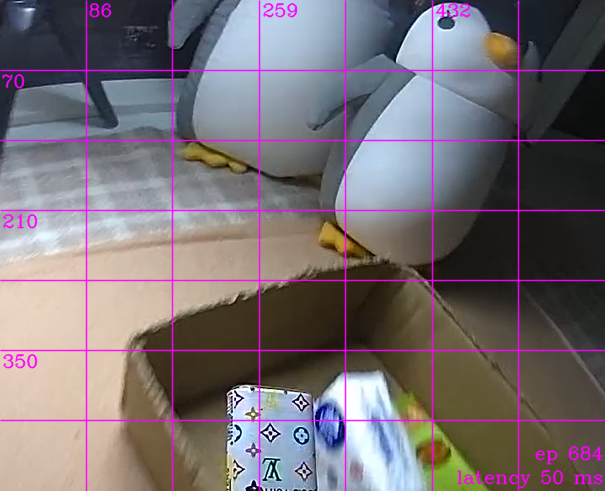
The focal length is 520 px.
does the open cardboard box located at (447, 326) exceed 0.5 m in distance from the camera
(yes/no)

no

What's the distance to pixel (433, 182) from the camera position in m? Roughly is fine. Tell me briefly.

Depth: 0.38 m.

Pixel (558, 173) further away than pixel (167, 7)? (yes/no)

yes

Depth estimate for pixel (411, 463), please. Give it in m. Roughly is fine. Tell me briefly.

I'd say 0.19 m.

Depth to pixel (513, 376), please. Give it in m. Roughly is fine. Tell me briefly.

It's roughly 0.40 m from the lens.

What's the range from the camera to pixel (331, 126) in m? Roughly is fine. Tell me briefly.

The depth is 0.42 m.

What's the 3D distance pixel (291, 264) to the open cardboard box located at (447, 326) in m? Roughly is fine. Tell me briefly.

The distance is about 0.14 m.

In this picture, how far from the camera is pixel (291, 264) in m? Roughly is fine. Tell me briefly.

That's 0.39 m.

